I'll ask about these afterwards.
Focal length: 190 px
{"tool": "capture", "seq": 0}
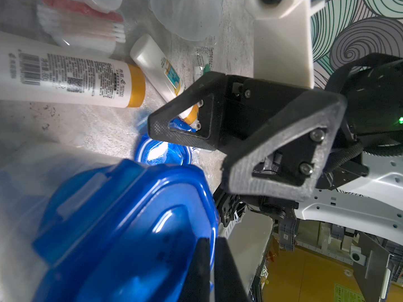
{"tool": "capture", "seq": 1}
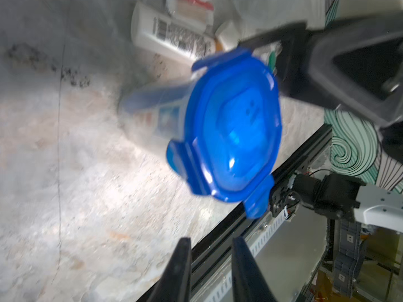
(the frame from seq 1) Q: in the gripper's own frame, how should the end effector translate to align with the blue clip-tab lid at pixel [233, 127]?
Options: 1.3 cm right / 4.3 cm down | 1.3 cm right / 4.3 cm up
1.3 cm right / 4.3 cm up
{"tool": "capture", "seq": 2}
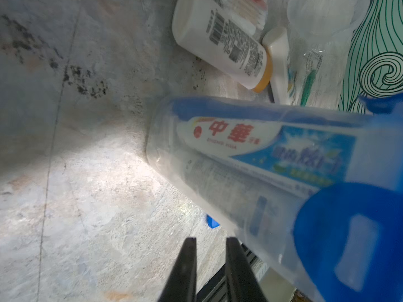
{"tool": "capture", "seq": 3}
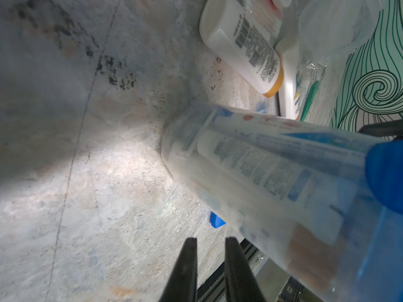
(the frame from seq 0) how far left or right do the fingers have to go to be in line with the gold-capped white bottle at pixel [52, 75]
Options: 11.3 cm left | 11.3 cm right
11.3 cm left
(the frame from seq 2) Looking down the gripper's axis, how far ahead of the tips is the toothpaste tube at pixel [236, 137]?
1.6 cm
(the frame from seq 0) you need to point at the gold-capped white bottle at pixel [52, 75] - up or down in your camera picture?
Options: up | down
up
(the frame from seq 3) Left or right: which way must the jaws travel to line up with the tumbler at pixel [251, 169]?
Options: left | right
right
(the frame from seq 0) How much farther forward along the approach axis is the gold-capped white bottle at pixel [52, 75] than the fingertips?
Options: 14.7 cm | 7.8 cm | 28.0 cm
7.8 cm
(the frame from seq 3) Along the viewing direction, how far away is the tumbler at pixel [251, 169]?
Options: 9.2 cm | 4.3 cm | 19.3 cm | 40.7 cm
9.2 cm
